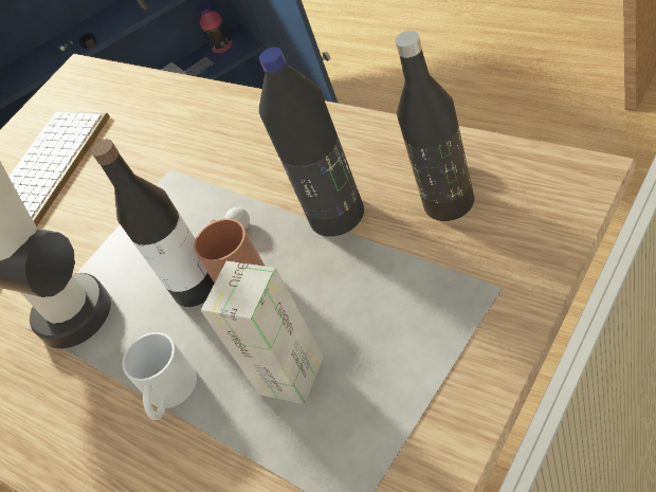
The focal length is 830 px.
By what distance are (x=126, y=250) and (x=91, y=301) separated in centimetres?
13.0

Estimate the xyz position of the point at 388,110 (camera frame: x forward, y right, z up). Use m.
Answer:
(2.594, 0.189, 0.420)

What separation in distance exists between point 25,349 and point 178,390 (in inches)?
12.43

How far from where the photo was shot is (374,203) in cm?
127.7

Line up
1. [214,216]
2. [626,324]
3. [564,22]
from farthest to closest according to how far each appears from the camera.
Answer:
[564,22]
[214,216]
[626,324]

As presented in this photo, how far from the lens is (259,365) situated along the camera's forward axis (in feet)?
3.39

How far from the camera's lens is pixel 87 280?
1.29 meters

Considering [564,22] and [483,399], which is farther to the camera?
[564,22]

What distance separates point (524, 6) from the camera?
2725 millimetres

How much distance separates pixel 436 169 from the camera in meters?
1.13

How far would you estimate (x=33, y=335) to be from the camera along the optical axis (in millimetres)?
1304

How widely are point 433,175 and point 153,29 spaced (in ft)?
5.22

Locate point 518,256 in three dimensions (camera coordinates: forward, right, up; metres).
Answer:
(1.140, 0.260, -0.014)

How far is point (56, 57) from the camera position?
2.27m

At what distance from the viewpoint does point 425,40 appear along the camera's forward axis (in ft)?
9.05

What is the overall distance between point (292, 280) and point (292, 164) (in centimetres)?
18.1

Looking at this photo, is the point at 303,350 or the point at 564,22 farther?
the point at 564,22
